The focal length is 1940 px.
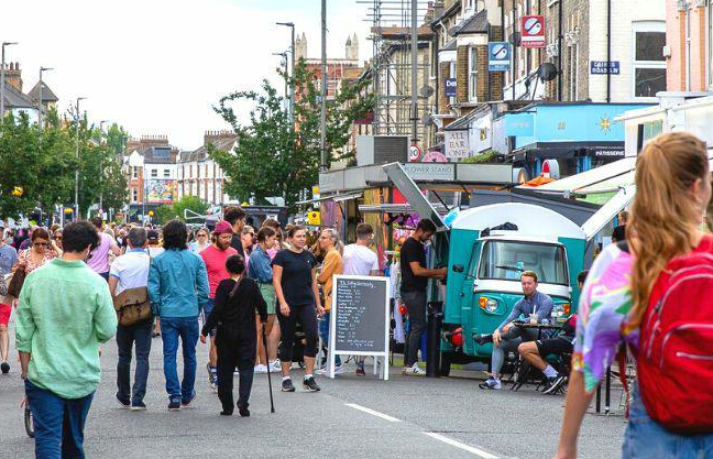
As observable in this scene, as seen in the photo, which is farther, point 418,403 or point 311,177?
point 311,177

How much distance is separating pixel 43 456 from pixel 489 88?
5604 centimetres

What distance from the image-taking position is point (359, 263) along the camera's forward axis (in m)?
25.2

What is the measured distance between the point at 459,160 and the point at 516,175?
68.7 ft

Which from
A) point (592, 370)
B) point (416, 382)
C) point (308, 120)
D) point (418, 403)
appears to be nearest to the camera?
point (592, 370)

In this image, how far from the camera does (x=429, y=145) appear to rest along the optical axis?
78.0 m

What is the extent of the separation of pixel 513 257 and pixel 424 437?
9276mm

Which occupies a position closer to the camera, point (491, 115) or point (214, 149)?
point (491, 115)

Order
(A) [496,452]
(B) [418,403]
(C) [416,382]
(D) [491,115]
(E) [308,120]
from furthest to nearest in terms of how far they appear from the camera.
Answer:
1. (E) [308,120]
2. (D) [491,115]
3. (C) [416,382]
4. (B) [418,403]
5. (A) [496,452]

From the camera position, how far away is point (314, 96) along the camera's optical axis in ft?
243

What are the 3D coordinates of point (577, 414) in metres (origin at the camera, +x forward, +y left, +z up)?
(5.40, -0.62, -0.52)

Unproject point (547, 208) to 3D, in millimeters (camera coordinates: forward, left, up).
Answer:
(26389, -2606, 285)

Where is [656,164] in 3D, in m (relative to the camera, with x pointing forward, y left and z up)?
(5.36, -0.83, 0.18)

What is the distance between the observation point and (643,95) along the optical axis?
166 ft

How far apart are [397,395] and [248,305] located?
360 centimetres

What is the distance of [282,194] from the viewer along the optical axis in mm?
76671

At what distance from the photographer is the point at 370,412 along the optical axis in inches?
730

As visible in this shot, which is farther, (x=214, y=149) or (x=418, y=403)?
(x=214, y=149)

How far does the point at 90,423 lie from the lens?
677 inches

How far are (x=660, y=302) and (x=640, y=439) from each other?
1.27ft

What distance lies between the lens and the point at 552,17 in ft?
185

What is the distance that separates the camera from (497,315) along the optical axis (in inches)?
962

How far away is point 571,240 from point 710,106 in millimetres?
12527
